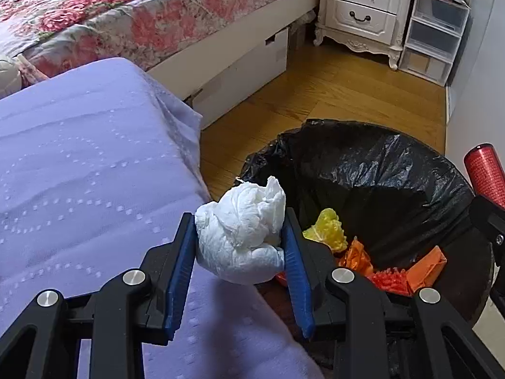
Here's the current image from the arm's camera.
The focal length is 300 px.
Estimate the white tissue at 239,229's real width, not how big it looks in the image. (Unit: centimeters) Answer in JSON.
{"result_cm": 3.0}
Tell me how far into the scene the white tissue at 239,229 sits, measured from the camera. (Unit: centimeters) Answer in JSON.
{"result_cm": 9.4}
